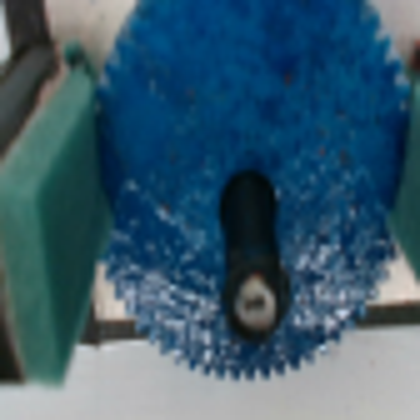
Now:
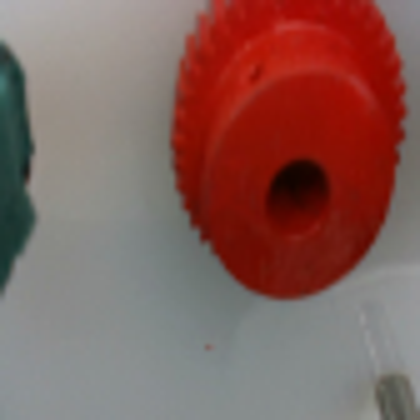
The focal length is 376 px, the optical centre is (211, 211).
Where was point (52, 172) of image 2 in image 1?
out of view
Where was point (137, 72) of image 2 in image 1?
out of view
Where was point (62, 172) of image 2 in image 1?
out of view
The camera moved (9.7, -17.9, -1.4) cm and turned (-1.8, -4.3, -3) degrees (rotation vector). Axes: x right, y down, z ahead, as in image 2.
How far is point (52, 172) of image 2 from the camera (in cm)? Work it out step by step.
Same point in image 1: out of view, so can't triangulate
Estimated depth ≈ 25.4 cm
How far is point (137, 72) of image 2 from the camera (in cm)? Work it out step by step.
Same point in image 1: out of view, so can't triangulate
Estimated depth ≈ 22.7 cm
